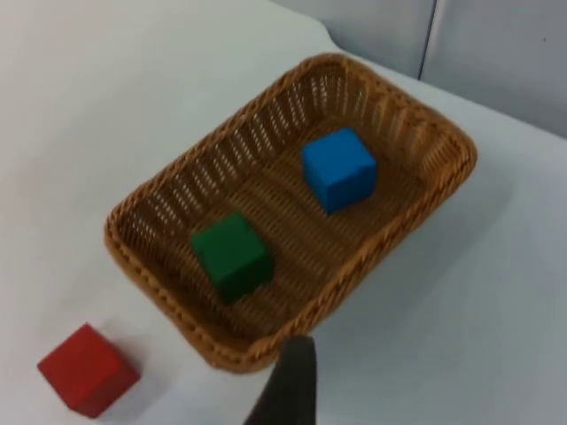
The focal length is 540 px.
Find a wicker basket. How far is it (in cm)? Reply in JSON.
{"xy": [244, 167], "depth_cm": 52.5}
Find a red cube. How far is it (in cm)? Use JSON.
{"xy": [85, 369], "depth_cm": 41.3}
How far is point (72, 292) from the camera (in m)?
0.498
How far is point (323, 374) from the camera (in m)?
0.444
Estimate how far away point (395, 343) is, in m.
0.451
